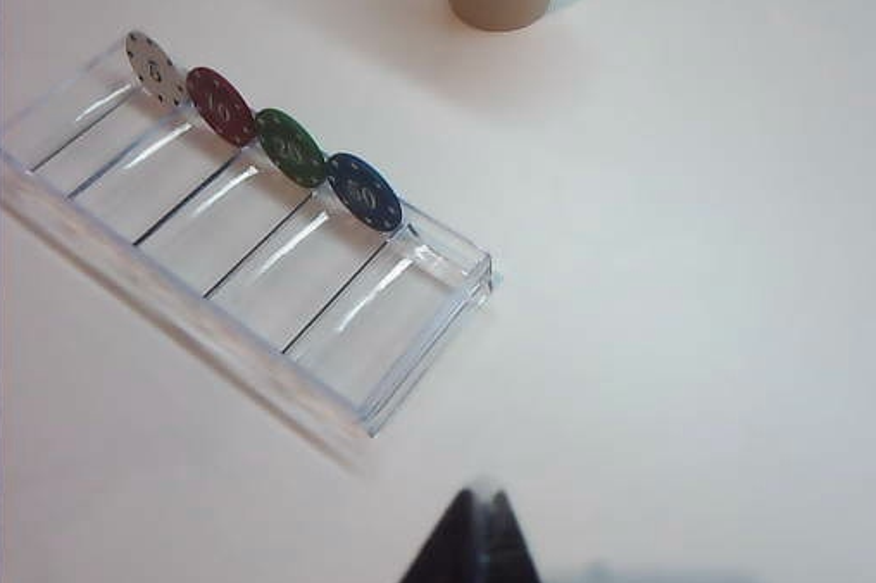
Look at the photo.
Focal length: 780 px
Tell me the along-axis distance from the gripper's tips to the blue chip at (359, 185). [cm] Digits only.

19.9

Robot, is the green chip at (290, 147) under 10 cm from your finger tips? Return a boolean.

False

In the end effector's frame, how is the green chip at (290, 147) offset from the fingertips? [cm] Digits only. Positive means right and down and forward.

[-10.3, 7.2, 21.7]

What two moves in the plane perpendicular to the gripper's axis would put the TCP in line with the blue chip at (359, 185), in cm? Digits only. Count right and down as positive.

[-7.2, 7.8]

